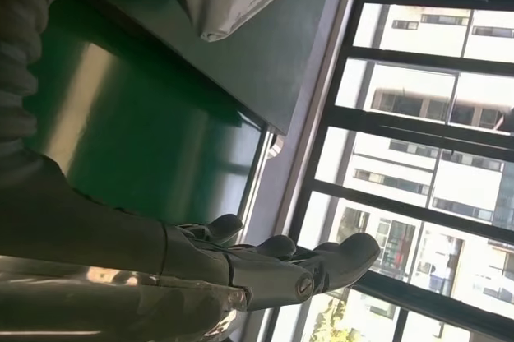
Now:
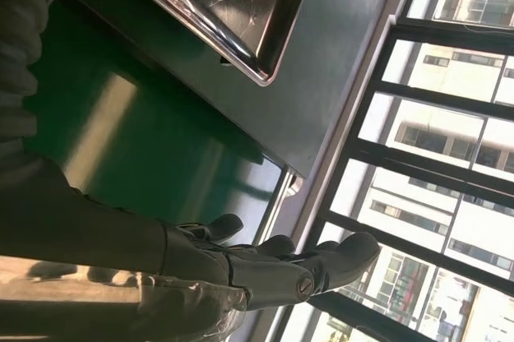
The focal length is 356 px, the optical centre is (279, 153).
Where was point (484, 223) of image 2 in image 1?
[464, 180]
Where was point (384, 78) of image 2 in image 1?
[355, 43]
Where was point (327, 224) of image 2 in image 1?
[313, 193]
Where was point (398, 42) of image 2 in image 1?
[366, 5]
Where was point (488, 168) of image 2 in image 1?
[463, 125]
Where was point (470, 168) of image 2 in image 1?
[446, 124]
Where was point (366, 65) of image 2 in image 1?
[336, 32]
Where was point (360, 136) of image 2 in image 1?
[337, 103]
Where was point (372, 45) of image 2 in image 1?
[341, 11]
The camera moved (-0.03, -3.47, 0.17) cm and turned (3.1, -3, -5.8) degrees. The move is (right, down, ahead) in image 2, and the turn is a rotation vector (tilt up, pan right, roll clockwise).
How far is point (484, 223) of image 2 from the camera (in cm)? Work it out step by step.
Same point in image 1: (464, 180)
Lens distortion: small
Without the rotation = (464, 180) rotated by (-3.1, 3, 5.8) degrees = (485, 221)
Parallax in y = 221 - 223 = -2 px, too small to triangulate
Estimated depth ≈ 231.7 cm
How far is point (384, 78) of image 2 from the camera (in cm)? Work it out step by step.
Same point in image 1: (355, 43)
Lens distortion: small
Without the rotation = (355, 43) rotated by (-3.1, 3, 5.8) degrees = (383, 72)
Parallax in y = 72 - 78 = -6 px, too small to triangulate
Estimated depth ≈ 297.1 cm
